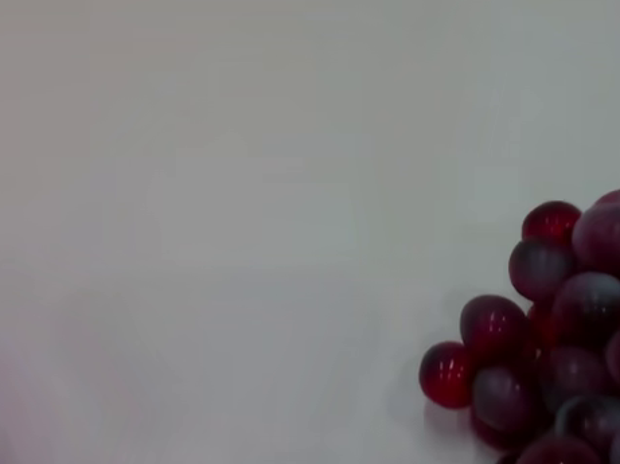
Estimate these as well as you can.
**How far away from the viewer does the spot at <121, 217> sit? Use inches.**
I'd estimate 12.6 in.

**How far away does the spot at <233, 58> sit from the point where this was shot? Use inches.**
15.3 in from the camera.

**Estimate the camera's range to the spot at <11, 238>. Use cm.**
Close to 31.6 cm.

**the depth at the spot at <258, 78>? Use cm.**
The spot at <258, 78> sits about 37.6 cm away.

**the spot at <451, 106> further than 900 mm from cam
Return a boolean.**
False

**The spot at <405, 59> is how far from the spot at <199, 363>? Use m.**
That's roughly 0.184 m.

